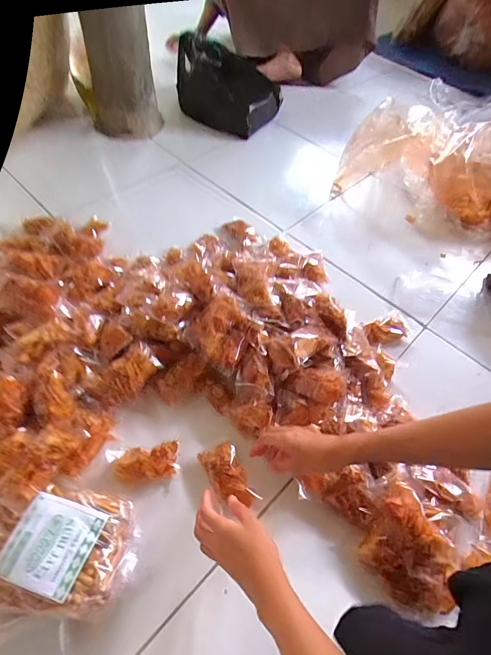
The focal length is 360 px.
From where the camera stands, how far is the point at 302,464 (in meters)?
0.45

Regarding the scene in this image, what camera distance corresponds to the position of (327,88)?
1.33 meters

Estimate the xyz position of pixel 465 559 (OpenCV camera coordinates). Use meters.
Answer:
(0.303, 0.319, 0.494)

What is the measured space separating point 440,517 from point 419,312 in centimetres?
42.0

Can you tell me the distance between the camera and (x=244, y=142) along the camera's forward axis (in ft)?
3.96

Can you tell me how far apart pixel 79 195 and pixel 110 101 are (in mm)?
466

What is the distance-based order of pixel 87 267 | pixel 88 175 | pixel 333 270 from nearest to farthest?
pixel 87 267, pixel 333 270, pixel 88 175

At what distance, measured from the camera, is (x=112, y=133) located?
1.10 m

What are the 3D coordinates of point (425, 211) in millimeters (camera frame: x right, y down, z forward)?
(472, -304, 940)

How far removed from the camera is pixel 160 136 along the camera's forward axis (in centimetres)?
119.2

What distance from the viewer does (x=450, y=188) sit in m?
0.96

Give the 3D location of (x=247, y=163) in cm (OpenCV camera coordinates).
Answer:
(0.8, -58.5, 128.2)

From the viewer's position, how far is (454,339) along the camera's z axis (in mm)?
734

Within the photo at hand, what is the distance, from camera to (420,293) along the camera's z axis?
80.0 centimetres

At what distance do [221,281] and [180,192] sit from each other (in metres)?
0.56

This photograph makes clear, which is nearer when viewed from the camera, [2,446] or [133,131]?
[2,446]

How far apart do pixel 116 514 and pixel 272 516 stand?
0.22 m

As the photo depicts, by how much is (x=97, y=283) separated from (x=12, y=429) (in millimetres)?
308

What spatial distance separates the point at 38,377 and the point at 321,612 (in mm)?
503

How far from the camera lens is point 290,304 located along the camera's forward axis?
2.098 feet

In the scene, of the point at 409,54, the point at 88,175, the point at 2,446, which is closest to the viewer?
the point at 2,446

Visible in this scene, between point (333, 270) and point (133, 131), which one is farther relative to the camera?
point (133, 131)

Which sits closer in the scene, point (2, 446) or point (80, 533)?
point (80, 533)
